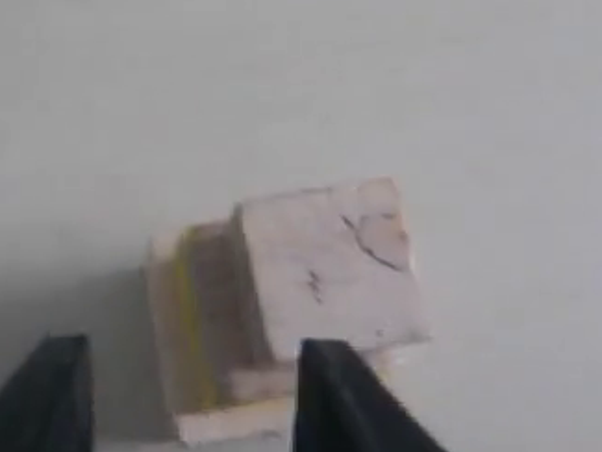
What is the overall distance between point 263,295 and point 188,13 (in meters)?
0.283

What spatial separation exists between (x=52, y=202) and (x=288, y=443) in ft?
1.190

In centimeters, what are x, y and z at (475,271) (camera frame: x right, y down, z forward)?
(8.5, 2.2, 47.0)

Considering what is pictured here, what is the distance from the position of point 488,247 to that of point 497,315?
0.034 metres

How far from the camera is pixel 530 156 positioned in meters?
0.488

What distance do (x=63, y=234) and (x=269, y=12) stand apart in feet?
0.518

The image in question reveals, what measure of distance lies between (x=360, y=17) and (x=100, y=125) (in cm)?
14.9

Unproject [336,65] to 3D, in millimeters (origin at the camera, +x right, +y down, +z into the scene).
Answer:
(18, -83, 475)

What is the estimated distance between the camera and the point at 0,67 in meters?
0.438

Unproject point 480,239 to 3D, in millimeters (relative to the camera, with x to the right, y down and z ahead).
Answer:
(89, 6, 474)

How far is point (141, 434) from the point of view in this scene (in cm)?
9.0

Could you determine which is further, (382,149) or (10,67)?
(382,149)

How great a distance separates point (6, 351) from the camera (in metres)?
0.416

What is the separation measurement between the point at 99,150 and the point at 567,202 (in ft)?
0.787

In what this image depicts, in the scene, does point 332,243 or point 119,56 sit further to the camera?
point 119,56

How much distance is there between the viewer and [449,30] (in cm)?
49.2

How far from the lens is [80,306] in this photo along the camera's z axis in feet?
1.399

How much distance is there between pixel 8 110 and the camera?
43.5 centimetres

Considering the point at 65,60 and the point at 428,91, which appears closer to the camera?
the point at 65,60

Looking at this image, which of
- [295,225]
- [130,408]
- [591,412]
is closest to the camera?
[130,408]

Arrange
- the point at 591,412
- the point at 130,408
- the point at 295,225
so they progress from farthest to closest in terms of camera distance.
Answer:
1. the point at 591,412
2. the point at 295,225
3. the point at 130,408

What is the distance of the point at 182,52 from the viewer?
1.507 feet

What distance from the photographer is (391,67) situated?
48.1 centimetres
